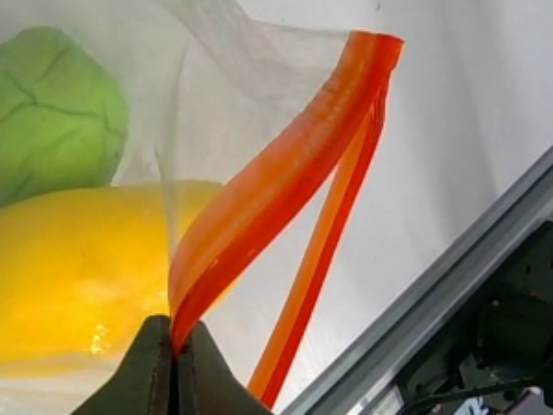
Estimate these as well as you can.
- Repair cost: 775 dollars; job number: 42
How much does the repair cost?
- 775 dollars
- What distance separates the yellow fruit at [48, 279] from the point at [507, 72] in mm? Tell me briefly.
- About 419 millimeters, straight-line.
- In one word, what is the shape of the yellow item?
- Oval
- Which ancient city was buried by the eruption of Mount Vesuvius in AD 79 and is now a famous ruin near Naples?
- The city was Pompeii.
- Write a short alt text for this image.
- Gripper pinching the orange rim of a see-through bag over a pale surface.
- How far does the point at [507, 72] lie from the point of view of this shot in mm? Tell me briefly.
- Somewhere near 540 millimeters.
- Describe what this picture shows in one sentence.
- A dark gripper holds the orange edge of a clear plastic bag, with a yellow item and a green item visible on the left.
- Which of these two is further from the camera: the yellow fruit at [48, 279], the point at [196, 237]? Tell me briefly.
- Looks like the yellow fruit at [48, 279].
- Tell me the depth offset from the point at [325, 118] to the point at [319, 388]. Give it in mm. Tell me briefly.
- It's 332 millimeters deeper.
